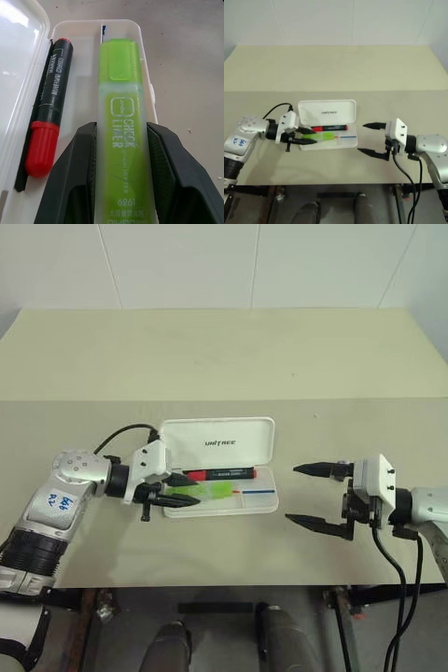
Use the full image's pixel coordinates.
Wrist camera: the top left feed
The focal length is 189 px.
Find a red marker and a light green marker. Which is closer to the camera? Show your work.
Red marker: pixel (51, 129), depth: about 12.4 cm
Light green marker: pixel (120, 124), depth: about 8.8 cm
Comparison: 8.8 < 12.4
Answer: light green marker
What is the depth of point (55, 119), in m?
0.129
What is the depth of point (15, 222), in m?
0.103
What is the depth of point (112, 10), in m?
0.238
